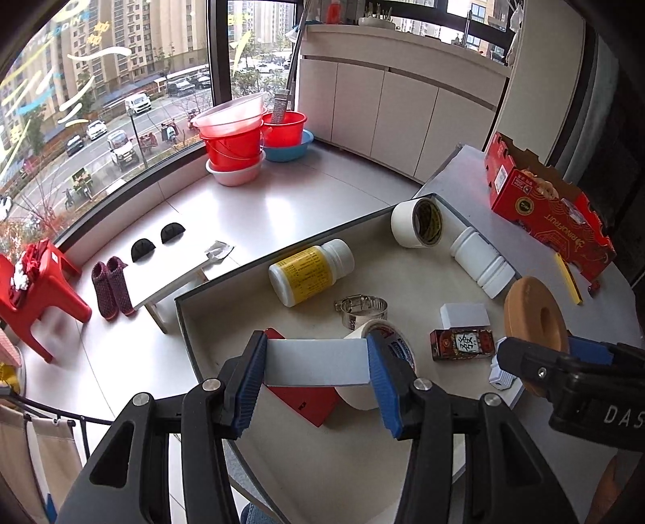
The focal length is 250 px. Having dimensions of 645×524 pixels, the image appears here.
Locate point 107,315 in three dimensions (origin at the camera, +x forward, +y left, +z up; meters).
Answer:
(0.695, 0.807, -0.153)

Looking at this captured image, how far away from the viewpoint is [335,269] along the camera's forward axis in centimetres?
18.9

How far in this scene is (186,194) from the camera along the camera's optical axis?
117.1 cm

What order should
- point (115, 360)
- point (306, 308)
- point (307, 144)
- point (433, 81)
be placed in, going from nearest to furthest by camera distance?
point (306, 308) → point (115, 360) → point (433, 81) → point (307, 144)

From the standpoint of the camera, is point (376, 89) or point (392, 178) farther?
point (392, 178)

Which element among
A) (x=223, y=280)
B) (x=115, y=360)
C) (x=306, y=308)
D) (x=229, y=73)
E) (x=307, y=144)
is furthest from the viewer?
(x=307, y=144)

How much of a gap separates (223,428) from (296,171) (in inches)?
54.93

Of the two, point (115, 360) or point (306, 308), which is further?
point (115, 360)

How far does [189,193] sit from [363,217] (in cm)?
126.5

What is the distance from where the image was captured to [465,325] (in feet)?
0.593

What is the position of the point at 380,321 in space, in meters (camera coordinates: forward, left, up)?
(0.145, -0.039, -0.028)

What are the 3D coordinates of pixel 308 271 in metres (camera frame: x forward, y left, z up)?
(0.179, 0.005, 0.003)

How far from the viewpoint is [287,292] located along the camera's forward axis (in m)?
0.174

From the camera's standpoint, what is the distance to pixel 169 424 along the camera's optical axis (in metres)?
0.062

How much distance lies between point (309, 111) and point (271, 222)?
886 mm

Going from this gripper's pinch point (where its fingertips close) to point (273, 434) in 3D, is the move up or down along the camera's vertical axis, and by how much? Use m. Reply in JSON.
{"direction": "down", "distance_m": 0.071}

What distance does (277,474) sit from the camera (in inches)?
4.79

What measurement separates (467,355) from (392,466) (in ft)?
0.346

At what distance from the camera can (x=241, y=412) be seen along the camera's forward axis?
0.232ft

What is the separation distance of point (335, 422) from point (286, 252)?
0.129m

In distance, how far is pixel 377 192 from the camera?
122.1cm

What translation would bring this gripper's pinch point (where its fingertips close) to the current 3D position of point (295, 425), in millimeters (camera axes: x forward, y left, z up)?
(13, 14, -66)

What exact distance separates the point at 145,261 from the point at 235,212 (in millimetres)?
527

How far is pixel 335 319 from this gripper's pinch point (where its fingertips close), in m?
0.063

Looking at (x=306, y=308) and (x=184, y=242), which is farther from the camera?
(x=184, y=242)

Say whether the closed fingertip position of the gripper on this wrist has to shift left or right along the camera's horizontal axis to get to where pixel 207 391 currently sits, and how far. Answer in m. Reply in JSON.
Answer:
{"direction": "left", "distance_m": 0.037}

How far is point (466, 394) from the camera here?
0.512 feet
